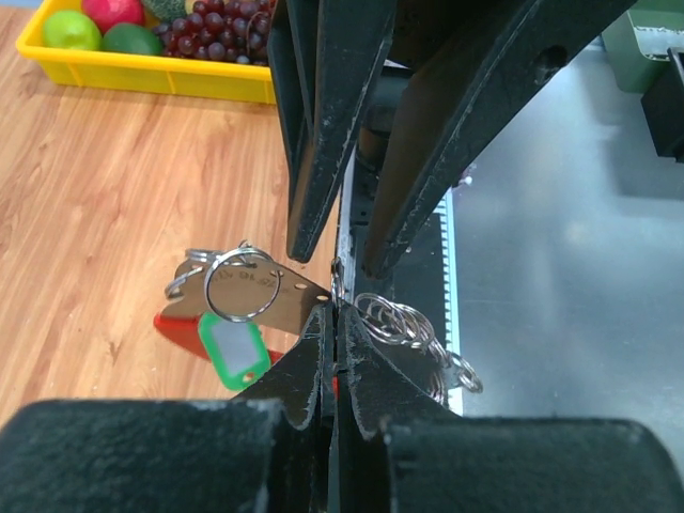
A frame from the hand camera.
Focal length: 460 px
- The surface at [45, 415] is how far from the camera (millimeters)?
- The distance from the camera to the surface at [45, 415] is 33 millimeters.
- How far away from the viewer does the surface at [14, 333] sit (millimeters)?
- From the lens, the surface at [14, 333] is about 444 millimeters away.
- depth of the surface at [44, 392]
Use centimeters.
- The range from the camera to the surface at [44, 392] is 41.9 centimeters.
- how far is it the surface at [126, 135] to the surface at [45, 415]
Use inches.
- The 3D distance between the surface at [126, 135] and the surface at [45, 415] comes to 24.3 inches.
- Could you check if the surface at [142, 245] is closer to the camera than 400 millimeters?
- no
